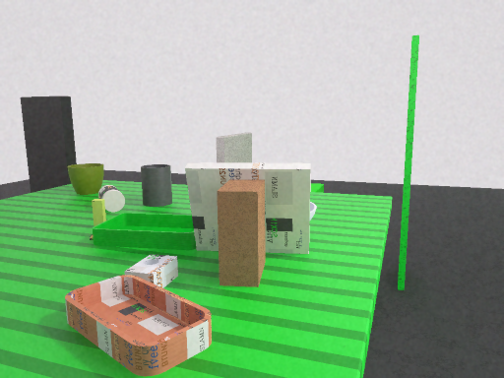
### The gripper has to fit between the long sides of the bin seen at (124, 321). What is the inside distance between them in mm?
72

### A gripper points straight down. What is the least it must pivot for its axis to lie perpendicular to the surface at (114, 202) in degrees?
90

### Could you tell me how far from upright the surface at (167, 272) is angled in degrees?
0

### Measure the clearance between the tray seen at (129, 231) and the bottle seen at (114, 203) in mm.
139

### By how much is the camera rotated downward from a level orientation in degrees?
11

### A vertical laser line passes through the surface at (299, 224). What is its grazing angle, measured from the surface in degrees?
19

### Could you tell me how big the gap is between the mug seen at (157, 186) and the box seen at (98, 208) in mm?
173

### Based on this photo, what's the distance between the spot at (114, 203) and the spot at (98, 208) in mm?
132

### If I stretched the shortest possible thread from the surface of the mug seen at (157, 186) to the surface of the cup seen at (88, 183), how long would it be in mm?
163

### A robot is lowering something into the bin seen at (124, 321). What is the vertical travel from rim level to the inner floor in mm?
22

